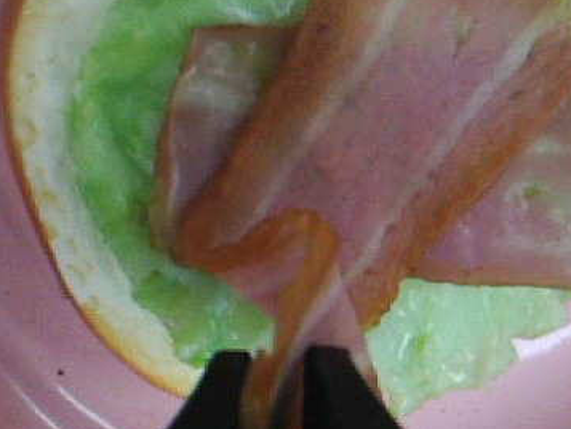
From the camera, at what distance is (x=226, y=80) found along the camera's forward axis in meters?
0.130

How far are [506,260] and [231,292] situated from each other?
53mm

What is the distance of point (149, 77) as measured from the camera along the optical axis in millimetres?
130

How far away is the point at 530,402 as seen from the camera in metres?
0.190

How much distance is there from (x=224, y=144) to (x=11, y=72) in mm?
37

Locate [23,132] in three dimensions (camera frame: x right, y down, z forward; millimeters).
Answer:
(-44, -14, 131)

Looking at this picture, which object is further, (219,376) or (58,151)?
(58,151)

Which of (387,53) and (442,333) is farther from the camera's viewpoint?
(442,333)

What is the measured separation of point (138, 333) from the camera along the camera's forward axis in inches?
5.68

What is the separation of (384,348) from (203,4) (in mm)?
73

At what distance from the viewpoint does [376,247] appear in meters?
0.137

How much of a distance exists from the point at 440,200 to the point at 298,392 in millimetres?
47

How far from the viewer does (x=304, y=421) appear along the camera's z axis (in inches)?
4.42

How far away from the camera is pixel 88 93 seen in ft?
0.426

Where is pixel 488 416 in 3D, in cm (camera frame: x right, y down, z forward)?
(4.8, 4.8, 18.9)

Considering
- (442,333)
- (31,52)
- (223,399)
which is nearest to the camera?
(223,399)

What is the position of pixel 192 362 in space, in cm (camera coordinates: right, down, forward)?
(-1.7, 2.7, 14.6)

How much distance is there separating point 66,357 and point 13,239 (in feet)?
0.091

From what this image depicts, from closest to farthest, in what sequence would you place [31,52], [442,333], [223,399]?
[223,399]
[31,52]
[442,333]

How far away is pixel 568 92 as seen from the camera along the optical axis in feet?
0.467

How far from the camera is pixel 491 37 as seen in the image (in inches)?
5.24

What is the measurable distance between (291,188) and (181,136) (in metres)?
0.020

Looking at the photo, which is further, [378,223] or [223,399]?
[378,223]
